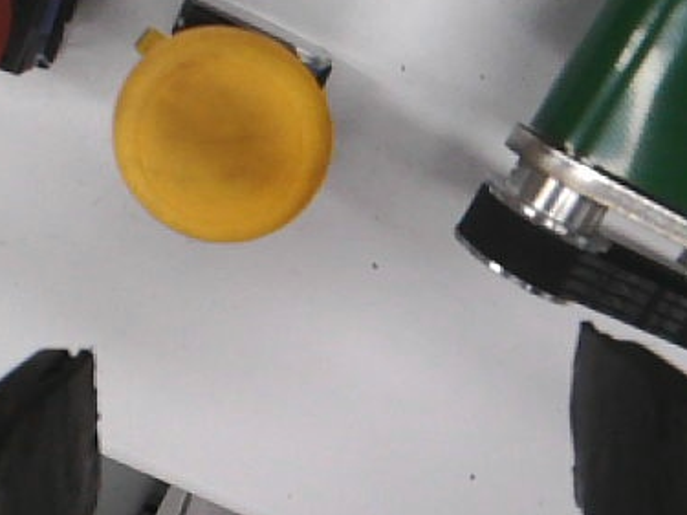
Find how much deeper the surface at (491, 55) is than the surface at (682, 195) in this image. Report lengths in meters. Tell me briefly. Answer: Around 0.057 meters, I think.
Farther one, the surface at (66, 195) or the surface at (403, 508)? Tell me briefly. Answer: The surface at (403, 508) is farther.
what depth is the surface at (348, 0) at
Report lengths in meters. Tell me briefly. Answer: Somewhere near 0.221 meters.
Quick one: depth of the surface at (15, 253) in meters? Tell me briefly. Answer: Approximately 0.238 meters.
